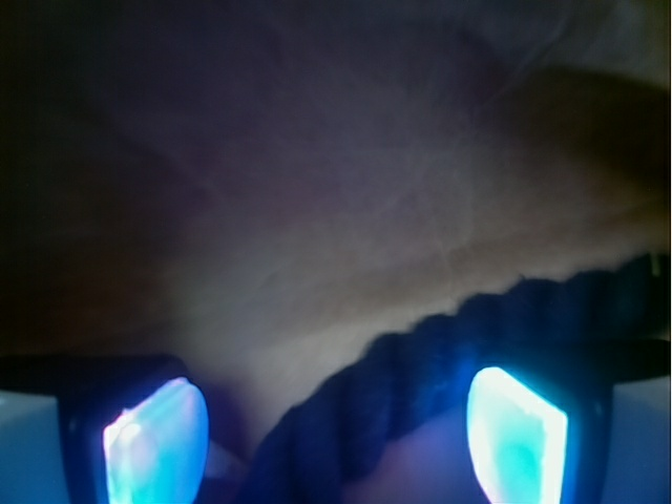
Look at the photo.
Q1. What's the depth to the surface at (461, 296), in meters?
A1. 0.080

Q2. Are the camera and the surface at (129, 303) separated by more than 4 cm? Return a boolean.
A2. True

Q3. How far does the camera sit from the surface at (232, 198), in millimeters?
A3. 83

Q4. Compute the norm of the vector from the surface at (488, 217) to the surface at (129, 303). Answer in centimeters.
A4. 8.8

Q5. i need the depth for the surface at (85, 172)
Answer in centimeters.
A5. 8.2

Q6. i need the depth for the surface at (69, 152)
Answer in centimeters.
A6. 8.2

